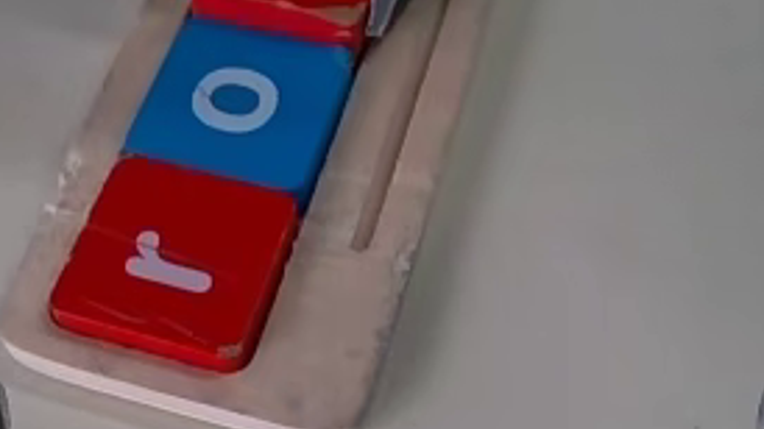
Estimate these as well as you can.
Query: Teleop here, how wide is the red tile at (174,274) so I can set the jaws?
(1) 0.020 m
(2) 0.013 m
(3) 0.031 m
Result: 3
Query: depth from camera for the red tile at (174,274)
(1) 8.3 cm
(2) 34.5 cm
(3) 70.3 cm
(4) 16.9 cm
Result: 4
